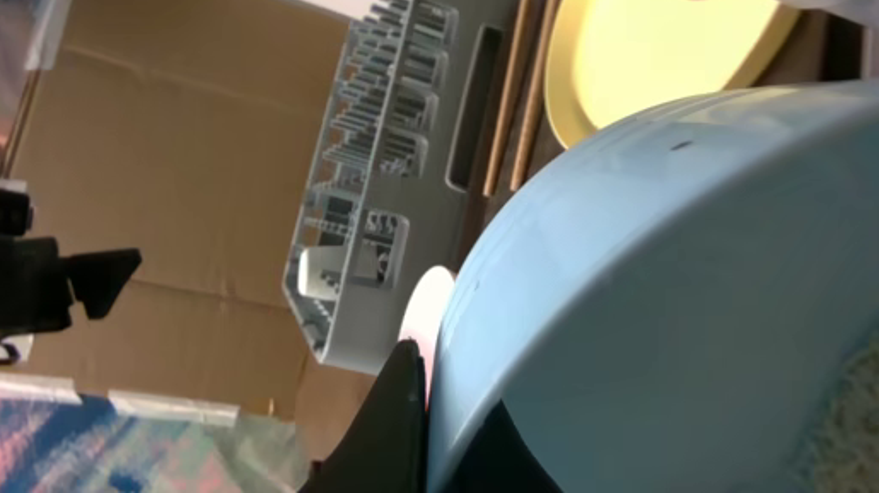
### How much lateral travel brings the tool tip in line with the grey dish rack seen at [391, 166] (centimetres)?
3 cm to the left

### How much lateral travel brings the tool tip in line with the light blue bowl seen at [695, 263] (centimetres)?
5 cm to the right

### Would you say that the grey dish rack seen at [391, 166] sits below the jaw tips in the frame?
No

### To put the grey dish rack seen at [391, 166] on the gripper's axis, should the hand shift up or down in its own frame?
Down

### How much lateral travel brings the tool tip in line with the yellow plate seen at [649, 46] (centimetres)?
12 cm to the right

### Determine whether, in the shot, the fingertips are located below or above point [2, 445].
Above

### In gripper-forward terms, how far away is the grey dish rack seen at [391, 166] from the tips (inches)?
14 in

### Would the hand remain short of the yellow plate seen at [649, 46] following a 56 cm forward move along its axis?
No

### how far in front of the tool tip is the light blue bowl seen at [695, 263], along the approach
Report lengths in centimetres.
2 cm

